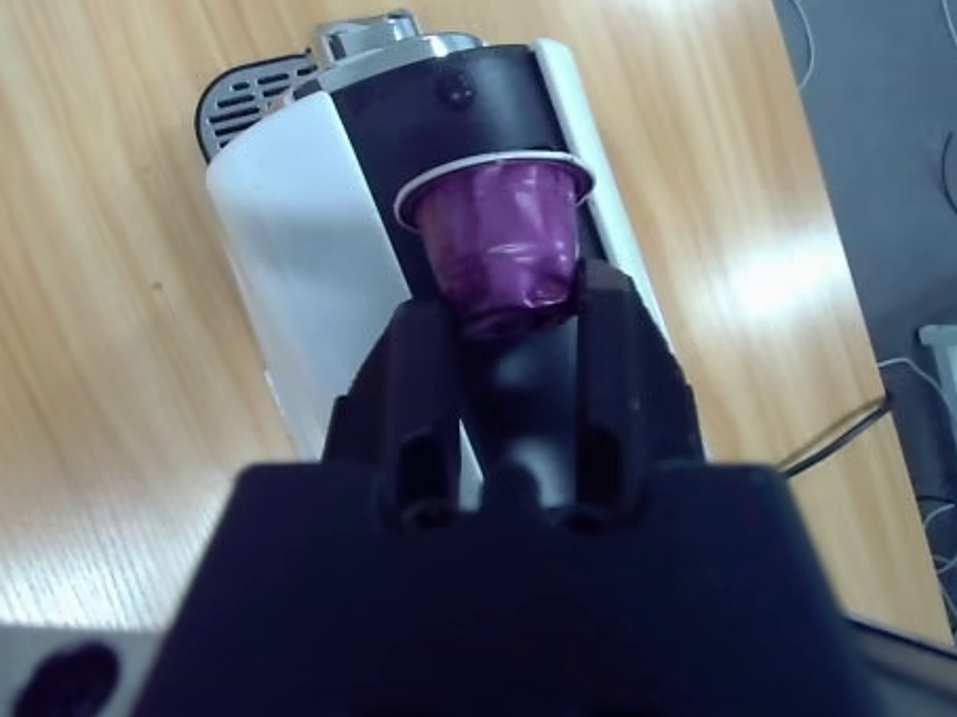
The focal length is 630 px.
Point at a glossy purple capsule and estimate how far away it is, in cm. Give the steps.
Location: (496, 243)
Edge pixels: (486, 159), (541, 318)
Size in the image = sqrt((541 - 486)^2 + (318 - 159)^2) = 168 px
Physical size ≈ 3.2 cm
Distance from the camera = focal length * physical size / size in the image = 630 * 3.2 / 168 = 12.0 cm
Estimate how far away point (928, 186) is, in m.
1.638
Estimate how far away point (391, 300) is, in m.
0.132
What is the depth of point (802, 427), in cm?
46.4
